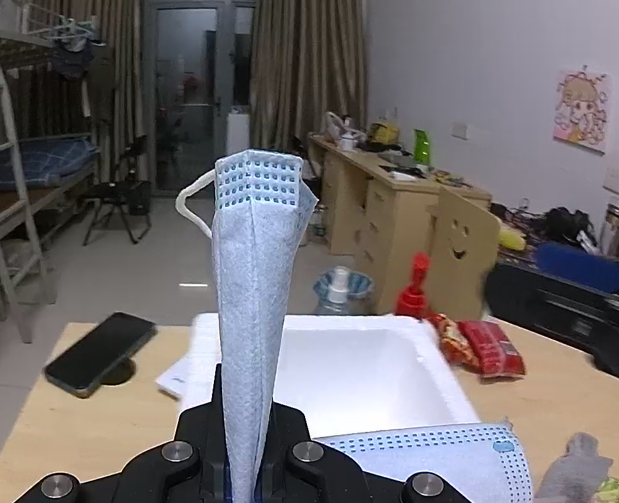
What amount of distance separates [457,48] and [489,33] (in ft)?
1.068

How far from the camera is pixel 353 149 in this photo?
262.5 cm

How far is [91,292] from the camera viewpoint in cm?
191.5

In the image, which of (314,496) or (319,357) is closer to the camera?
(314,496)

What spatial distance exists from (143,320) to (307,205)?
1.588 feet

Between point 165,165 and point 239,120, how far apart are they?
2.822 ft

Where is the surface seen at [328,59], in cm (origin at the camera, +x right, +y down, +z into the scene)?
(24.4, -181.5, 336.8)

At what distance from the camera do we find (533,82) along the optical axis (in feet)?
4.693

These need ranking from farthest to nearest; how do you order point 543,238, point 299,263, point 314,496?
point 299,263 → point 543,238 → point 314,496

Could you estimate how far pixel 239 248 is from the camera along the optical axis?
0.078m

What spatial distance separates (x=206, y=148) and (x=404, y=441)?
3.809 m

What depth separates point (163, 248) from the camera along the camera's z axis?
2.573 metres

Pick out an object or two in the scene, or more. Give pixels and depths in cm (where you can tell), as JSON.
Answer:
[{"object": "black phone", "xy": [102, 353], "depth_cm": 42.5}, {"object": "wooden table", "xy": [552, 404], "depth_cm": 44.4}, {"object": "white foam box", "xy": [362, 371], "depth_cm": 29.6}, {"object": "light blue face mask", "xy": [256, 290], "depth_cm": 7.5}, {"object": "grey sock", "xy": [570, 480]}]

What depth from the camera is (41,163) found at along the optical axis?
2426 millimetres

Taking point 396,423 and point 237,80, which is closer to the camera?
point 396,423

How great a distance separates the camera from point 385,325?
29.1 cm

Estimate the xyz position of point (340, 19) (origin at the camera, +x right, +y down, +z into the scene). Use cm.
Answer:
(38.7, -220.2, 322.0)

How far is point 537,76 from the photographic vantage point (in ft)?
4.590
